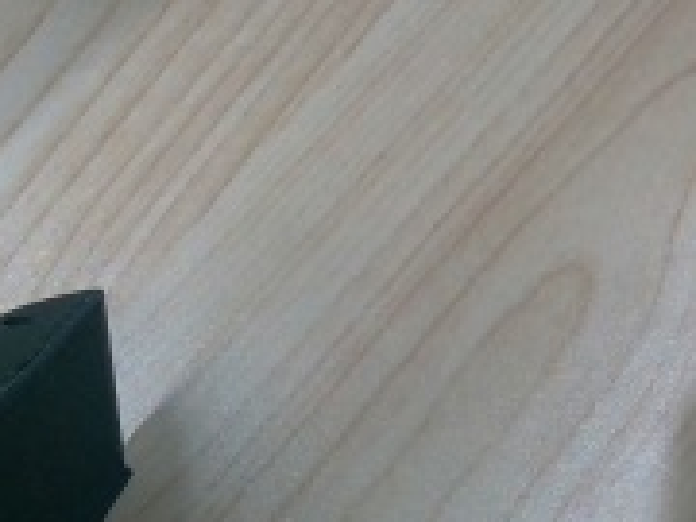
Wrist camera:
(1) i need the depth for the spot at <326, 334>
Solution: roughly 11.0 centimeters
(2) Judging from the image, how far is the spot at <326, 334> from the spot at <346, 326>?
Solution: roughly 0.3 centimeters
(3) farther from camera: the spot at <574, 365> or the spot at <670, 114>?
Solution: the spot at <670, 114>
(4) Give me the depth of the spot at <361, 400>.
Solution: roughly 10.5 centimeters
